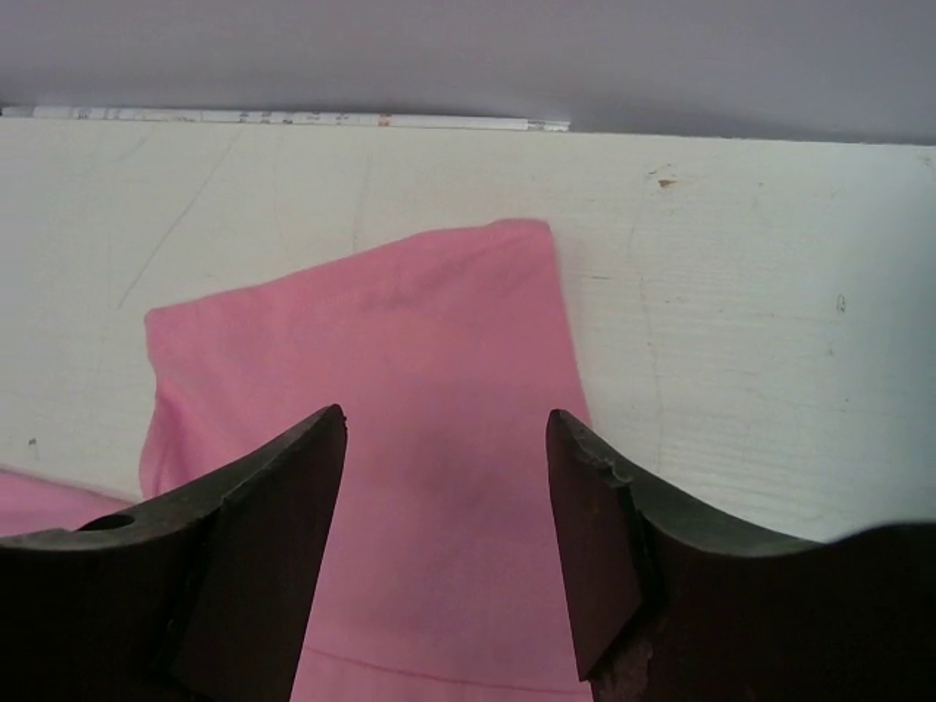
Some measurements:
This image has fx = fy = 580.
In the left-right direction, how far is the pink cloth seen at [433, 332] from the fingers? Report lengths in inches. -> Close to 0.3 inches to the left.
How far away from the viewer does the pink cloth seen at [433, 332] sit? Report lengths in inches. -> It's about 9.3 inches away.
